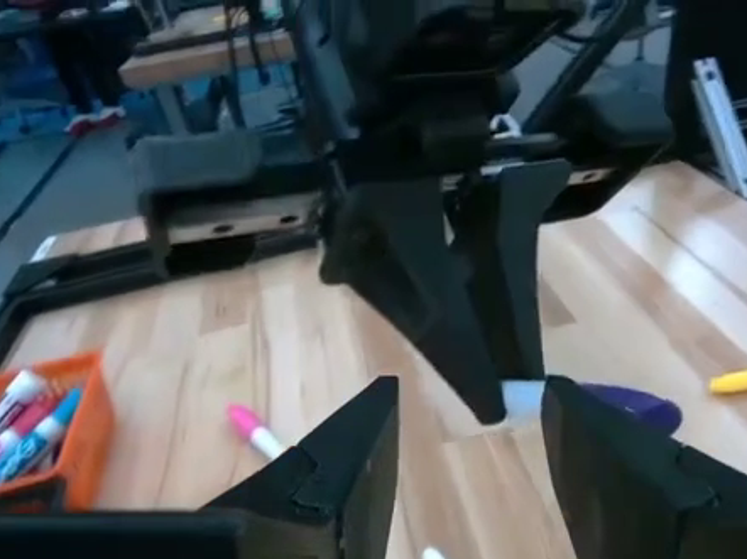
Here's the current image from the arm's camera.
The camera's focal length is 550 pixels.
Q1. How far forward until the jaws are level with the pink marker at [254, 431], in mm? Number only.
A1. 224

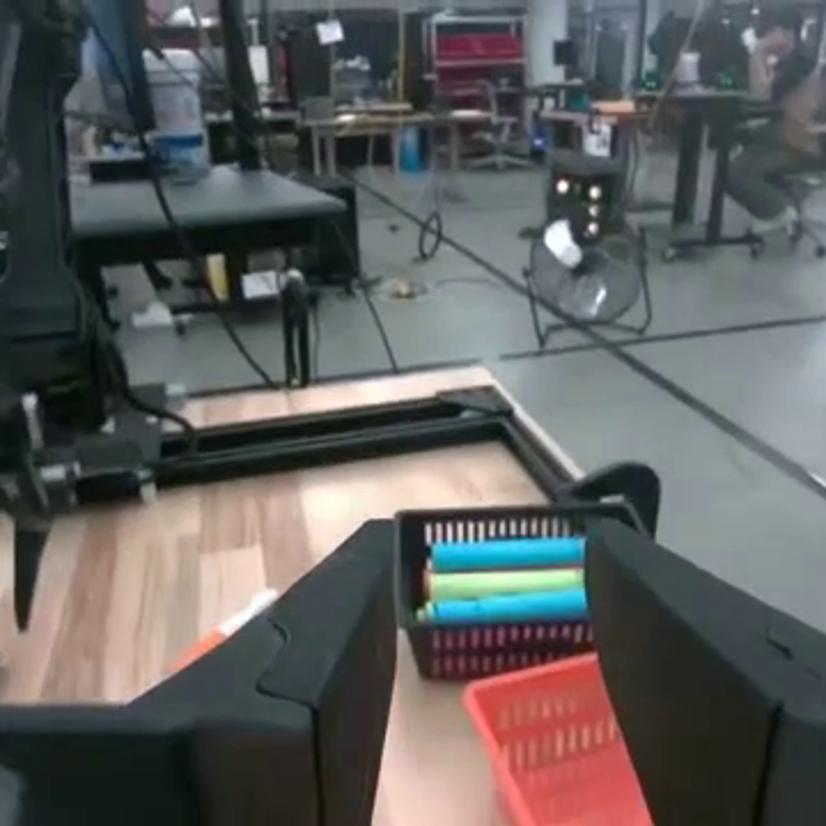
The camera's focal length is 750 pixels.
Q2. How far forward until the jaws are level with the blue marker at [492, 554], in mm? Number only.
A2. 314

